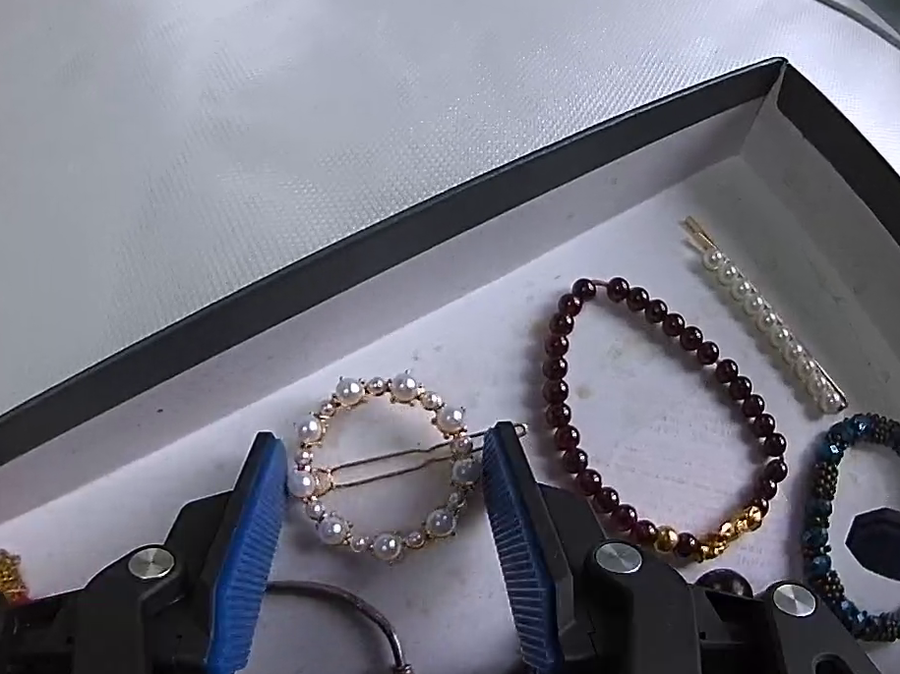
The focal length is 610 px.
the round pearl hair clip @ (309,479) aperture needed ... 4.0 centimeters.
